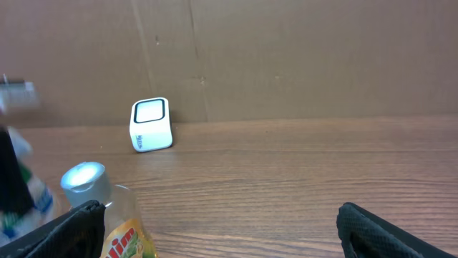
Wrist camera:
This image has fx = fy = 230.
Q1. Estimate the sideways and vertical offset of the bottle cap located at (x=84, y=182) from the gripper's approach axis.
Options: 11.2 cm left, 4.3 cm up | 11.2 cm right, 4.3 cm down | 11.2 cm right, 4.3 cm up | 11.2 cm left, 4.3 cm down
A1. 11.2 cm left, 4.3 cm down

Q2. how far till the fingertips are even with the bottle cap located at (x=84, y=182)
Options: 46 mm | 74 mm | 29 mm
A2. 74 mm

